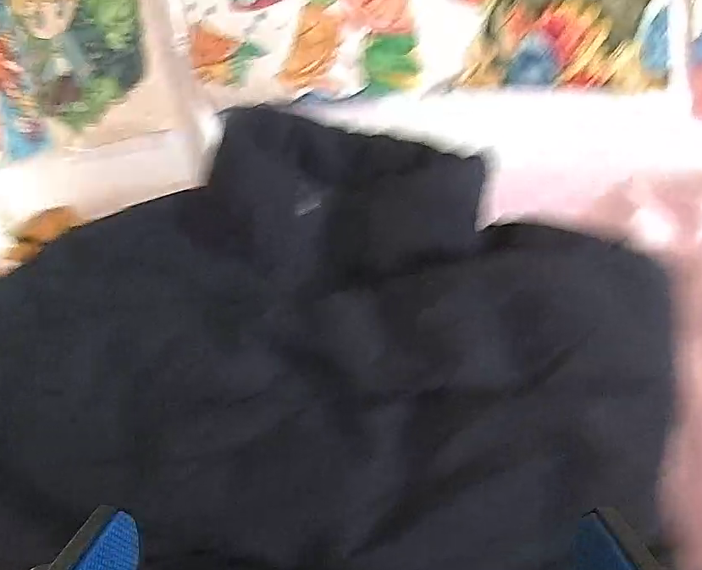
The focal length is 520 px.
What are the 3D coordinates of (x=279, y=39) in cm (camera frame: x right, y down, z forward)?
(-7.7, -27.3, 52.6)

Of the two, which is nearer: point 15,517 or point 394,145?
point 15,517

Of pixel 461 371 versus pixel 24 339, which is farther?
pixel 24 339

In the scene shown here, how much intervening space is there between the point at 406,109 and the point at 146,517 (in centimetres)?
46.1

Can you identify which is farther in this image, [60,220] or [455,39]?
[60,220]

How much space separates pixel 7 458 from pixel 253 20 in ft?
1.607

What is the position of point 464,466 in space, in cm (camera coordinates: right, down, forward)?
(5.8, 9.1, 25.0)

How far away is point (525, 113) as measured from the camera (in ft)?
1.656

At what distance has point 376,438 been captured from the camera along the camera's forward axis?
0.910ft

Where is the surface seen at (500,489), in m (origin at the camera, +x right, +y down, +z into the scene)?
(0.074, 0.098, 0.233)

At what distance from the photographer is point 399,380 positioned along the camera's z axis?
0.304m

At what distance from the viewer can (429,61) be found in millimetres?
505

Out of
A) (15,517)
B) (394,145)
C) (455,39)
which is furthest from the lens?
(455,39)

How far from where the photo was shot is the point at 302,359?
1.105ft

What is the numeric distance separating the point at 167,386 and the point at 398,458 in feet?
0.543

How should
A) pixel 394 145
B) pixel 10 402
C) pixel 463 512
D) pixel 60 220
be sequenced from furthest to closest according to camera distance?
pixel 60 220
pixel 394 145
pixel 10 402
pixel 463 512

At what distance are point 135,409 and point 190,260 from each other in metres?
0.131

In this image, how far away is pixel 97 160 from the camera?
2.322 feet

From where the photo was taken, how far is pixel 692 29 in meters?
0.387

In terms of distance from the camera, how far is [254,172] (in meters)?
0.401

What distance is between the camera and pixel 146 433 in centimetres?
30.4

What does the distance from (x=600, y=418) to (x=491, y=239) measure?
0.557 feet

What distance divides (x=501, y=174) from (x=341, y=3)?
243 millimetres
